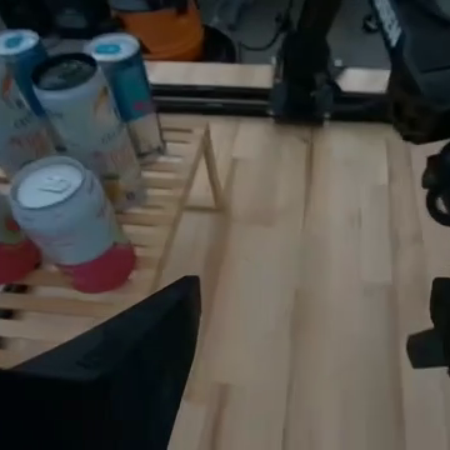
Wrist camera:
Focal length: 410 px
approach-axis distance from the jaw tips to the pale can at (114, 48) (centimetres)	33.8
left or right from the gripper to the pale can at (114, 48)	left
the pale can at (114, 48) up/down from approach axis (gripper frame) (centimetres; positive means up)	8.8
